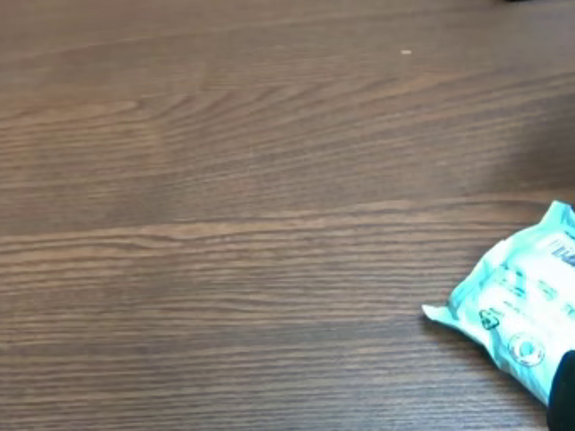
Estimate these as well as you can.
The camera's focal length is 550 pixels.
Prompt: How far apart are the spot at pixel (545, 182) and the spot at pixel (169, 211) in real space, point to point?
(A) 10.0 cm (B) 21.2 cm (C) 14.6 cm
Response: (B)

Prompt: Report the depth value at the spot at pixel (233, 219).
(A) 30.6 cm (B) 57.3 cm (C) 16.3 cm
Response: (A)

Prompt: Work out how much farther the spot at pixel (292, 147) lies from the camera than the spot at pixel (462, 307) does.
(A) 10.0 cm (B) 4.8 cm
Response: (A)

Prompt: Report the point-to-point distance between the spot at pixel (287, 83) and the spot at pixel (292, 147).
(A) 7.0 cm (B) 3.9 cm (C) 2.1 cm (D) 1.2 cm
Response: (A)

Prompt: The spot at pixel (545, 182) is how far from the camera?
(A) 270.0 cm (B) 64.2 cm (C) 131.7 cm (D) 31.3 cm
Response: (D)

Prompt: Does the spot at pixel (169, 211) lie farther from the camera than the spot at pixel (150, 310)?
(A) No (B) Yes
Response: (B)

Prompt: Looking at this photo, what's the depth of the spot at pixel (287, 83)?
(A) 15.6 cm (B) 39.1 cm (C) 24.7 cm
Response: (B)

